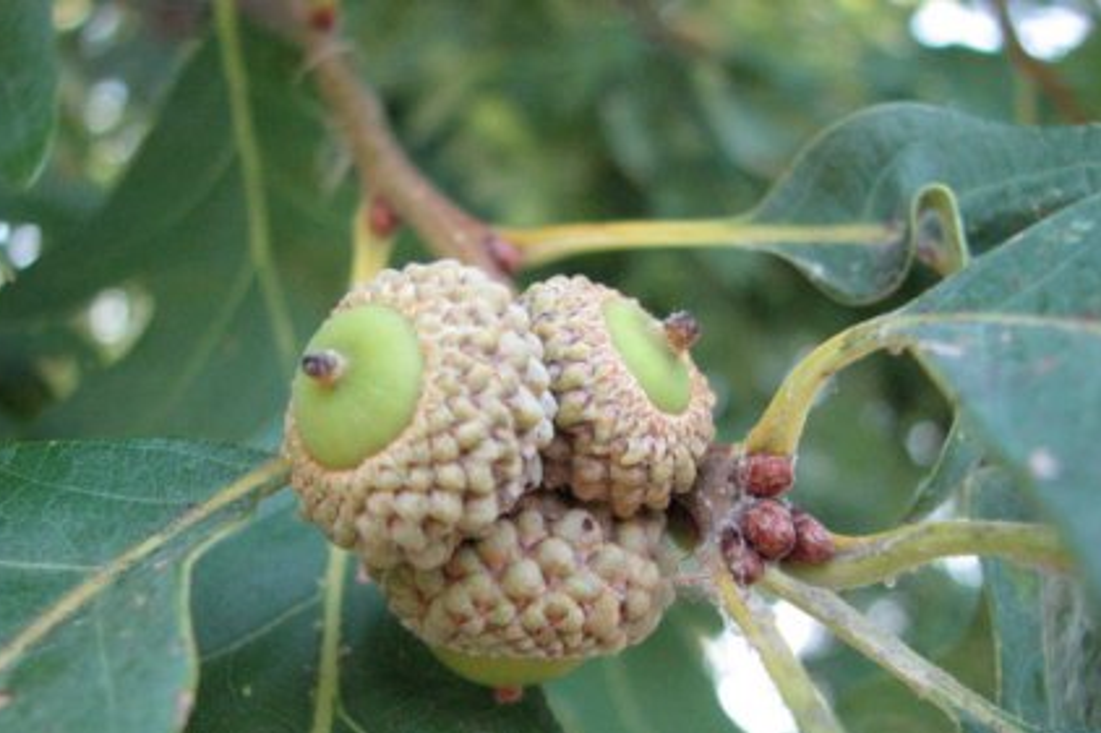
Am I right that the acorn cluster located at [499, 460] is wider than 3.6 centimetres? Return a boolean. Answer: false
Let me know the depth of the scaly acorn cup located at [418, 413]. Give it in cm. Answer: approx. 11.6 centimetres
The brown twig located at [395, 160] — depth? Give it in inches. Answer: approx. 6.4 inches
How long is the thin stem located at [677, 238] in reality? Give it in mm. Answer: approx. 26 millimetres
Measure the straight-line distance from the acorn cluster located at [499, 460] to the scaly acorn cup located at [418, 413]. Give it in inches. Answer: approx. 0.2 inches
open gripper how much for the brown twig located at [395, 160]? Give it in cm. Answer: approx. 0.4 centimetres
